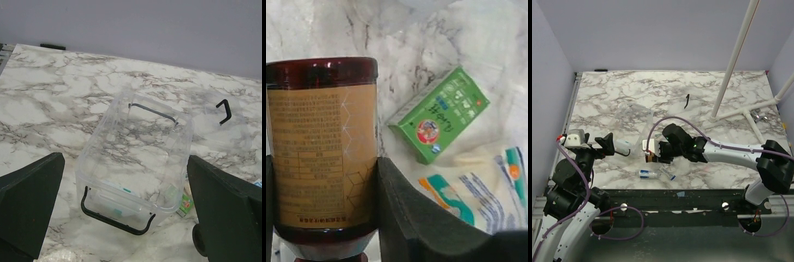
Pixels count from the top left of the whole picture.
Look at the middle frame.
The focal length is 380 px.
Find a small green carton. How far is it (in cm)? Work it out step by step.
Position in the image: (438, 113)
Edges: (407, 144), (475, 82)
Apparent size = √((475 - 407)² + (144 - 82)²) = 92 px
Actual size ≈ 5.8 cm
Distance = focal length × actual size / apparent size = 380 × 5.8 / 92 = 24.0 cm
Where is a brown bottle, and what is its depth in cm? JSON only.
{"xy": [323, 113], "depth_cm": 12.6}
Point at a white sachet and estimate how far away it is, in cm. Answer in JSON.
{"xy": [482, 191], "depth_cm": 22.1}
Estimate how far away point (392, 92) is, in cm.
24.8
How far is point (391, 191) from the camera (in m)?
0.10
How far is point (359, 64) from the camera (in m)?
0.13
